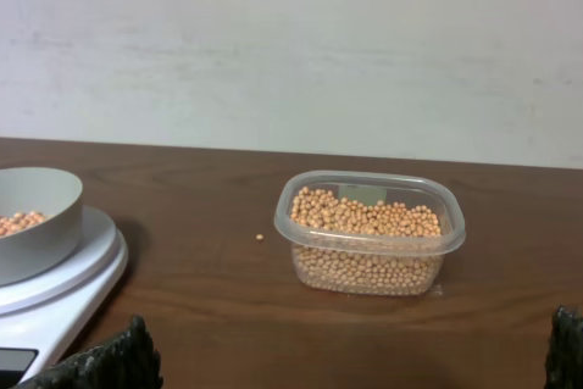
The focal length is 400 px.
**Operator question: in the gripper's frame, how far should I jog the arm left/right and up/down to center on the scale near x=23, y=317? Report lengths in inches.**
Left by 9.0 in / down by 4.3 in

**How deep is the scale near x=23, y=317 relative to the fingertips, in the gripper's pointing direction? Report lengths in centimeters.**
15.1 cm

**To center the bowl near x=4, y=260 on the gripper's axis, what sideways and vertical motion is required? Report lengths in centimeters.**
Left by 22.8 cm / down by 6.4 cm

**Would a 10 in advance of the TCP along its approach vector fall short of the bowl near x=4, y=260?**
No

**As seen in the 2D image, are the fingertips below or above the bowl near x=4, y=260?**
Below

